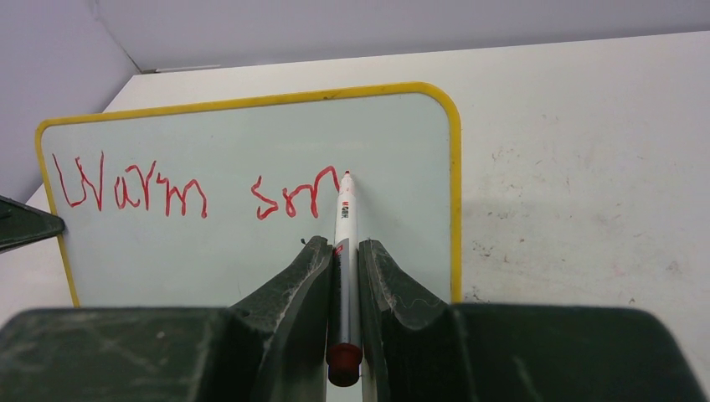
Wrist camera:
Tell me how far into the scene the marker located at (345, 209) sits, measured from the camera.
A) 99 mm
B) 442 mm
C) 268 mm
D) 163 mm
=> D
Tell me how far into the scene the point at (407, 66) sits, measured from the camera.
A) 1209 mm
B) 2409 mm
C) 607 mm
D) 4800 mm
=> C
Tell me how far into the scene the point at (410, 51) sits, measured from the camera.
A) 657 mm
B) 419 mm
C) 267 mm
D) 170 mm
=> A
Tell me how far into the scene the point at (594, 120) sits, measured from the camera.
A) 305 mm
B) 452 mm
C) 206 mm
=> B
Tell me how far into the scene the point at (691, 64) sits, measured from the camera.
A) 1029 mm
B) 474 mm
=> B
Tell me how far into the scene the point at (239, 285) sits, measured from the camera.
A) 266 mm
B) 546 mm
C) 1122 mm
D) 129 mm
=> A
